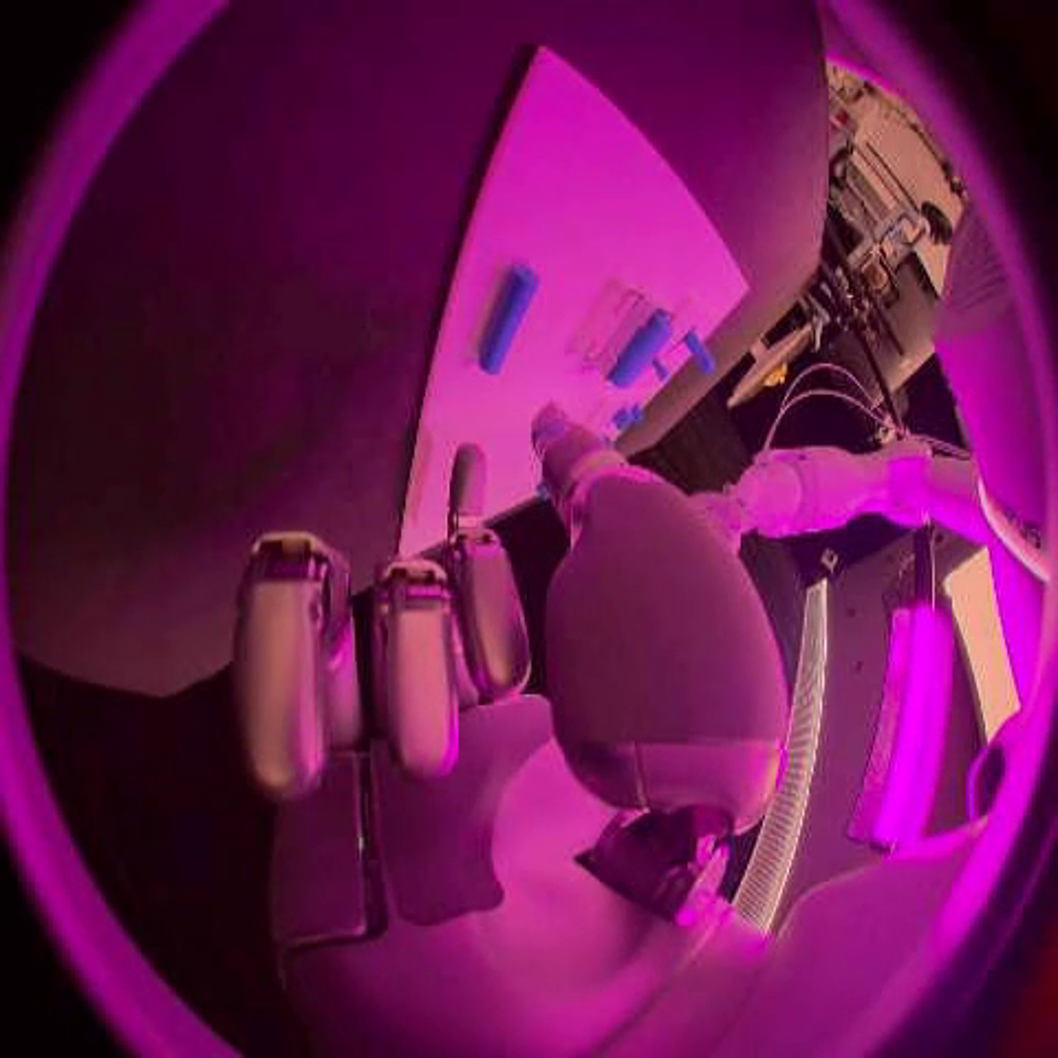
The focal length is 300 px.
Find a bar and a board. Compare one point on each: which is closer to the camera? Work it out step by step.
Bar: at (510, 314), depth: about 12.9 cm
Board: at (574, 199), depth: about 10.6 cm
Comparison: 10.6 < 12.9
Closer: board
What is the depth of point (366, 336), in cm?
11.5
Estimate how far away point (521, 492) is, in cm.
42.8
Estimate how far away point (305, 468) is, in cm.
15.1
